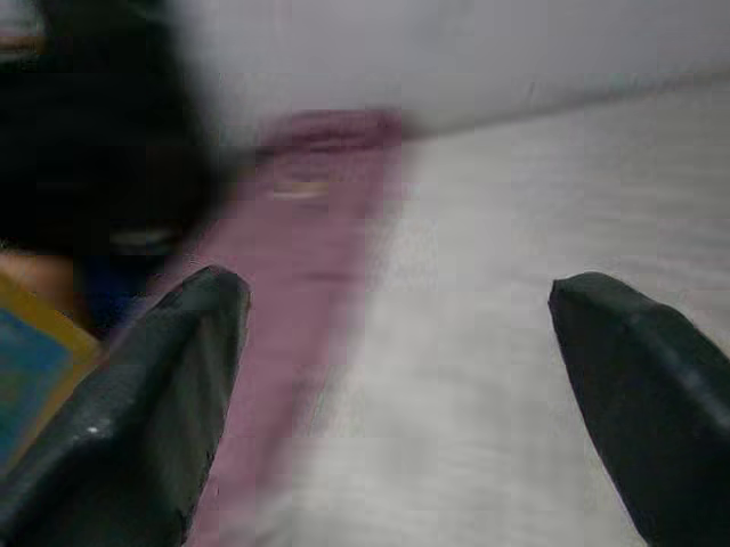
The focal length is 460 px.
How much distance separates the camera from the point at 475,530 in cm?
39.8

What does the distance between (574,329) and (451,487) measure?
0.392m

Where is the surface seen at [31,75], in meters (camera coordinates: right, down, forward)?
(-0.644, -0.375, 0.898)

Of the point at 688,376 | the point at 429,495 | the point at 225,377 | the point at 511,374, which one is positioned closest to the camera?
the point at 688,376

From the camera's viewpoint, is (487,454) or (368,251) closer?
(487,454)

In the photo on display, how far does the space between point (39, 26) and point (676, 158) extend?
4.099ft

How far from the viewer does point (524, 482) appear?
42.2cm

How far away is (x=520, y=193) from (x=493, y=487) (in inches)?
22.85

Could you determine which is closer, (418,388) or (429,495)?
(429,495)

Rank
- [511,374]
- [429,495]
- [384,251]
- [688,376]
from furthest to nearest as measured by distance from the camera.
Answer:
[384,251], [511,374], [429,495], [688,376]

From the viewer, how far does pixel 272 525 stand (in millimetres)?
442

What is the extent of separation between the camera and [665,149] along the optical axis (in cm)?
87.4

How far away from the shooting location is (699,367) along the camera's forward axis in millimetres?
63

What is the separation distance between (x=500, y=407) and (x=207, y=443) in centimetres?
46.2

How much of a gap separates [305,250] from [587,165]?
1.843 ft

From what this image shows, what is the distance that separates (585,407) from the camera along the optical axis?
0.296 feet

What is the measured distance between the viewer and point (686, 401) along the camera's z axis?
6.2cm

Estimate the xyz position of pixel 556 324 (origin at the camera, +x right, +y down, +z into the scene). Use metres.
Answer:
(0.043, 0.012, 0.103)

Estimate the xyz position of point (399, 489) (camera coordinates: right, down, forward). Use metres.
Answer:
(0.034, 0.211, 0.444)

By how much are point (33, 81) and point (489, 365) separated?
989mm

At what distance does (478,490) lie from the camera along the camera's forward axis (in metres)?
0.426

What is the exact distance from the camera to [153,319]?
0.234 feet

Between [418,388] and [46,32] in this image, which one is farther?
[46,32]
